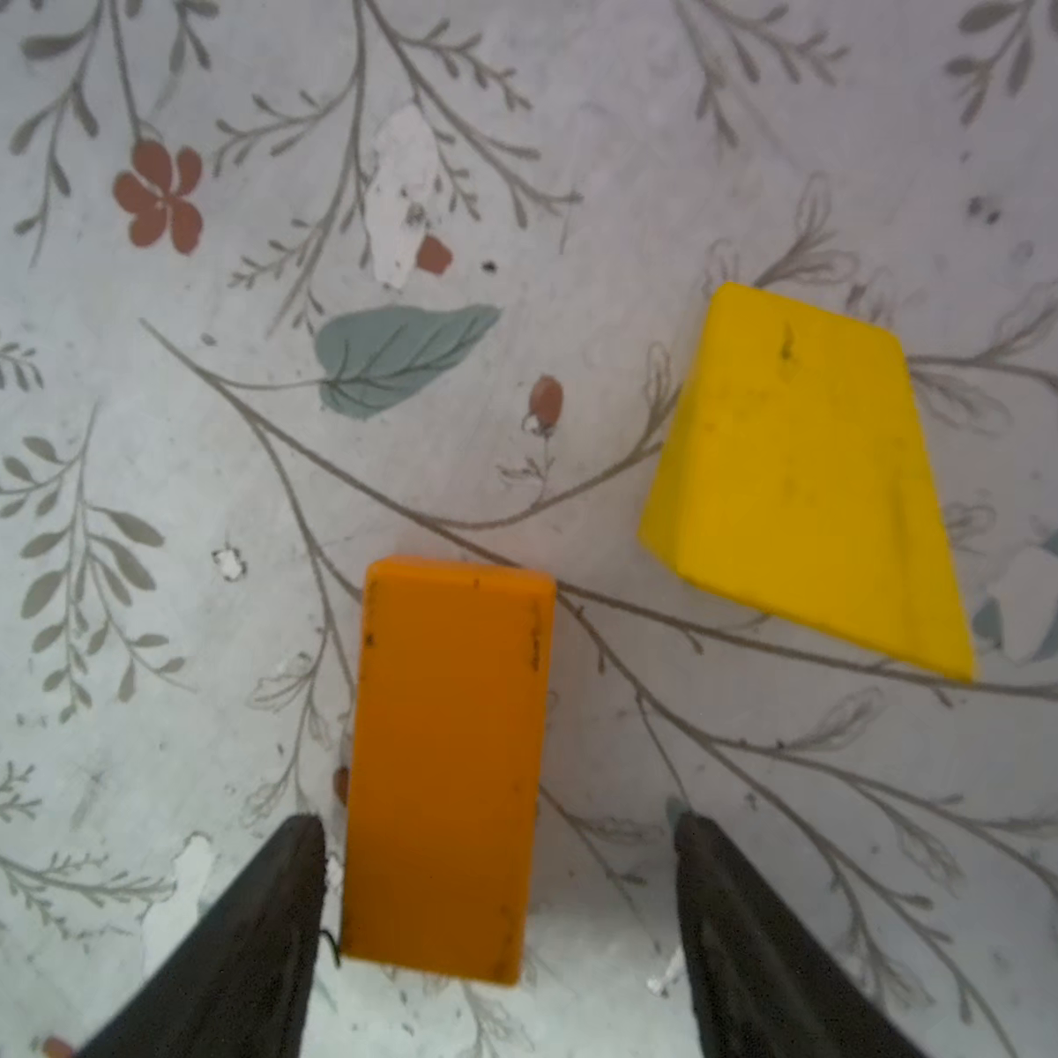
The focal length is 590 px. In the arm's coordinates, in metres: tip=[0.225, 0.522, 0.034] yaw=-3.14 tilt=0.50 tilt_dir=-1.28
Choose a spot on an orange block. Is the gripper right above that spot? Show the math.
Orange block: at (448, 733)
Going straight down, the gripper lands at: (495, 852)
Offset right in the image ≈ -0.006 m
Offset up in the image ≈ 0.020 m
Image right, in the arm's axes = (cos(yaw), sin(yaw)) = (cos(-3.14), sin(-3.14)) = (-1.000, -0.002)
Image up, in the arm's axes = (-sin(yaw), cos(yaw)) = (0.002, -1.000)
Move = offset right × image right + offset up × image up = -0.006 × (-1.000, -0.002) + 0.020 × (0.002, -1.000) = (0.006, -0.020) m
Goal = tip + move = (0.225, 0.522) + (0.006, -0.020) = (0.231, 0.502) m
Length of the move = √(0.006² + (-0.020)²) = 0.021 m
Lined up (within 0.02 m)? 0.021 ≥ 0.02, so no
